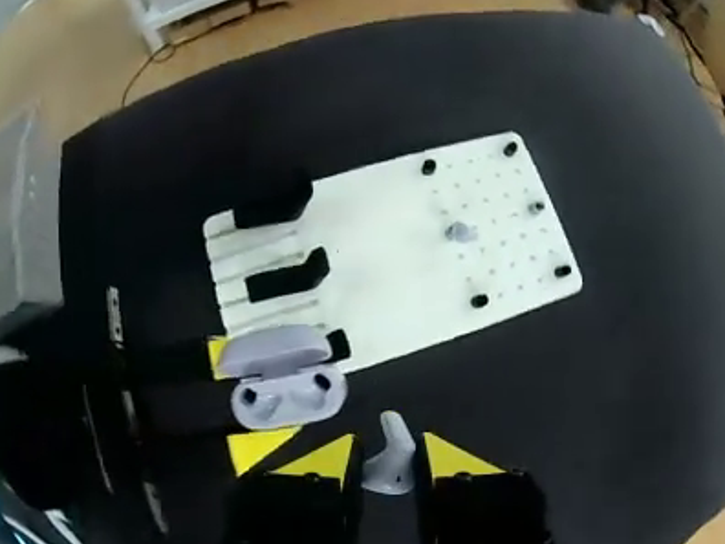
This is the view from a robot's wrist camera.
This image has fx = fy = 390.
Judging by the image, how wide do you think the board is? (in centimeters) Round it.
approx. 16cm
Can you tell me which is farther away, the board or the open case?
the board
